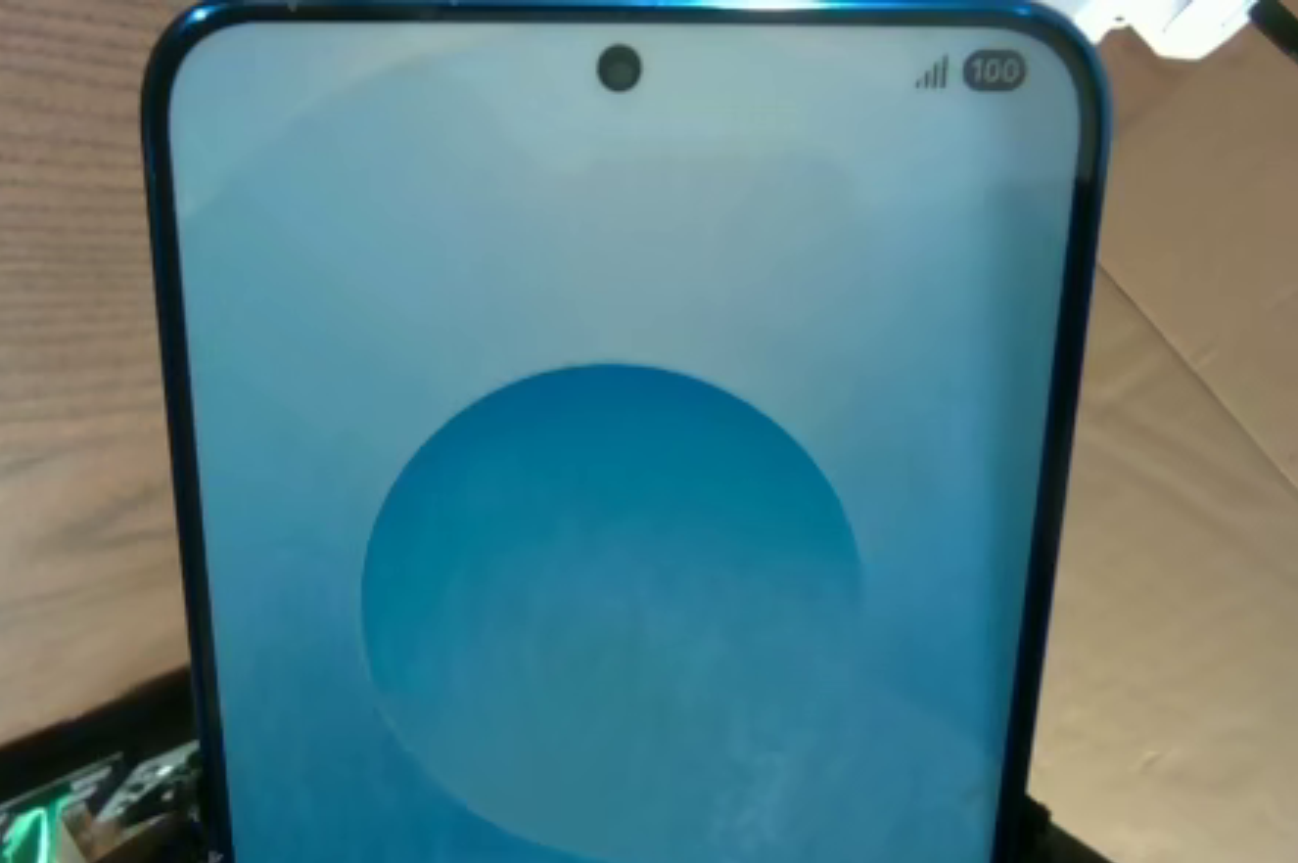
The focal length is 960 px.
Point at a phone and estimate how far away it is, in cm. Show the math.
Position in the image: (624, 268)
Endpoints: (180, 529), (1055, 529)
Apparent size = 1055 - 180 = 875 px
True size ≈ 7.2 cm
Depth = focal length × true size / apparent size = 960 × 7.2 / 875 = 7.9 cm
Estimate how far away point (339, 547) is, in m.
0.08
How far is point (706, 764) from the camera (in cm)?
8.3
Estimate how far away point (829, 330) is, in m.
0.07
